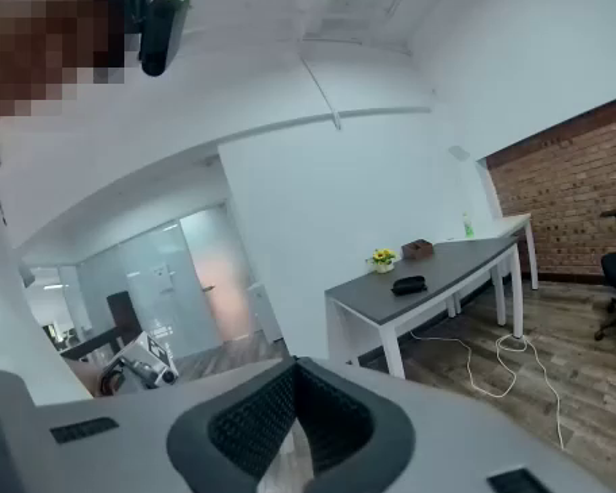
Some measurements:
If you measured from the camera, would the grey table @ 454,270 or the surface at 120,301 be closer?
The grey table @ 454,270.

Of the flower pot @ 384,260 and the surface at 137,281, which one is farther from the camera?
The surface at 137,281 sits farther back.

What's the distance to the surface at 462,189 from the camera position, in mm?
Estimated at 1893 millimetres.

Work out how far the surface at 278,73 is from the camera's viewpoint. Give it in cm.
That's 155.0 centimetres.

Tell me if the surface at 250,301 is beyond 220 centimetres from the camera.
Yep

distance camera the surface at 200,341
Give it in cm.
310.8 centimetres.

